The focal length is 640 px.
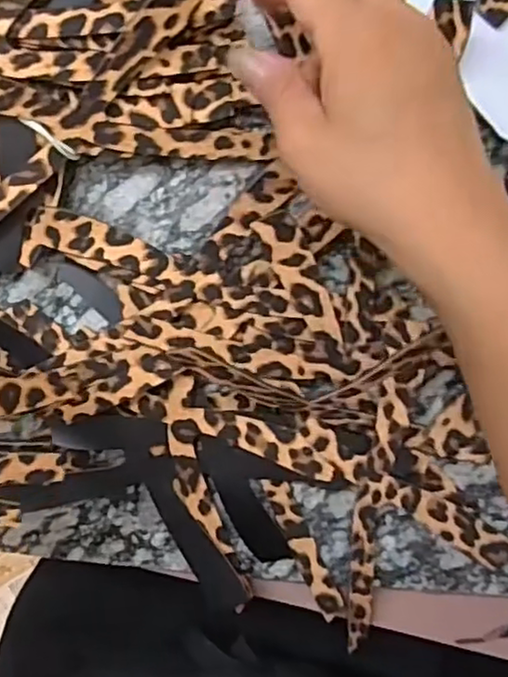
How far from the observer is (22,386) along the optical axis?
23.9cm

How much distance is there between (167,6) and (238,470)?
22.2 cm

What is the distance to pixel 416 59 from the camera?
234 mm

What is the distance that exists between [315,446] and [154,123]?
17.5 centimetres

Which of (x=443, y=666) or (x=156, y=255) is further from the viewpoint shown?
(x=443, y=666)

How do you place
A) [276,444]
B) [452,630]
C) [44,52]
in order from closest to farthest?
[44,52] → [276,444] → [452,630]

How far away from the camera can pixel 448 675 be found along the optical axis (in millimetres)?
390

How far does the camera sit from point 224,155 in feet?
1.032

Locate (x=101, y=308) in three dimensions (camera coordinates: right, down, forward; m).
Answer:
(-0.080, -0.016, 0.320)

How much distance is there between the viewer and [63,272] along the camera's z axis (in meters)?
0.320

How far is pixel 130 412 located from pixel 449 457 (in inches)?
6.32

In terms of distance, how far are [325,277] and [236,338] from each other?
0.185 feet

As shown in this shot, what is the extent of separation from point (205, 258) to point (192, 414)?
78 millimetres

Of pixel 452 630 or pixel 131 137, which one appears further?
pixel 452 630

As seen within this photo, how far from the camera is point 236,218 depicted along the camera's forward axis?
31.1 cm

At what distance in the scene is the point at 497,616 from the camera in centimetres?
38.1

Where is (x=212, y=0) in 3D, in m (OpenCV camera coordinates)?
(-0.022, -0.161, 0.301)

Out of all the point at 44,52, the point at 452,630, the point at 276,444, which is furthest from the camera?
the point at 452,630

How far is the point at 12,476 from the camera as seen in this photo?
0.760ft

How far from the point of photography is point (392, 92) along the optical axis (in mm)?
229

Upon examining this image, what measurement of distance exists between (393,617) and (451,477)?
86mm

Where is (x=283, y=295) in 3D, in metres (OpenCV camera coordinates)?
(0.010, -0.022, 0.320)
